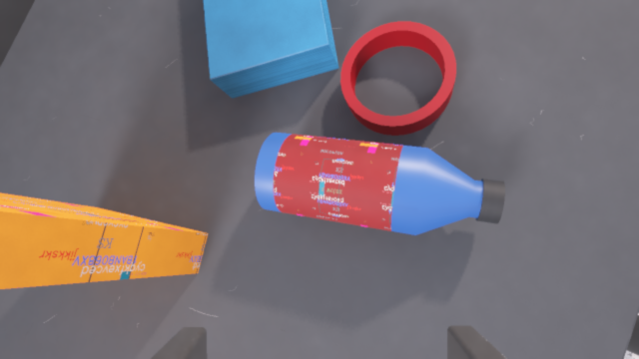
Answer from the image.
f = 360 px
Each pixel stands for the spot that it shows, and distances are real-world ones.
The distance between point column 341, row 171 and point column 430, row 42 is 14.0 centimeters.
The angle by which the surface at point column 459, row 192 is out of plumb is 60 deg.
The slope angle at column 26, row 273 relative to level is 90 deg.
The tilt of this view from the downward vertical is 19 deg.
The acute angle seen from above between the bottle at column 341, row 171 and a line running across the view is 11 deg.
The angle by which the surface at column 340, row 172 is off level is 1 deg.
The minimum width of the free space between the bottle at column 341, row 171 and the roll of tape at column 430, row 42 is 1.9 centimeters.
